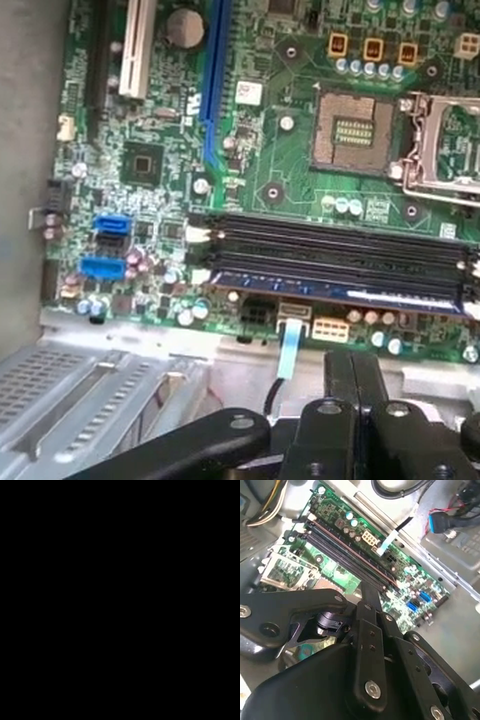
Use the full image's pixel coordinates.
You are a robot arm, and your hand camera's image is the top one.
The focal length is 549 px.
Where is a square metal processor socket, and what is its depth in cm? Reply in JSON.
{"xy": [356, 132], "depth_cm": 29.3}
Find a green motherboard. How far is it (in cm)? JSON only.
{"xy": [285, 139], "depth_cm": 29.4}
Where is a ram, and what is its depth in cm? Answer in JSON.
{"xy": [339, 284], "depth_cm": 29.2}
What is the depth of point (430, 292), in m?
0.29
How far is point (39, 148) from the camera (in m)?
0.28
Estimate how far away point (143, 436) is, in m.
0.24
